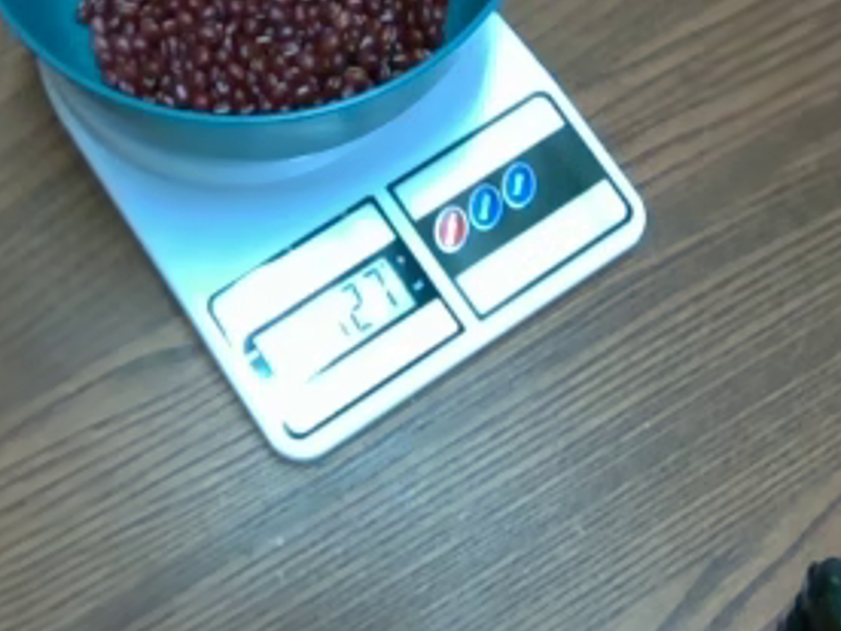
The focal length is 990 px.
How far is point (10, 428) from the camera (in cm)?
33.7
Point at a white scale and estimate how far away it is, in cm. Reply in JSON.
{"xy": [358, 260], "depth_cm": 33.3}
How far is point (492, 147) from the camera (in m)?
0.34
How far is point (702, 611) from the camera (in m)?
0.32
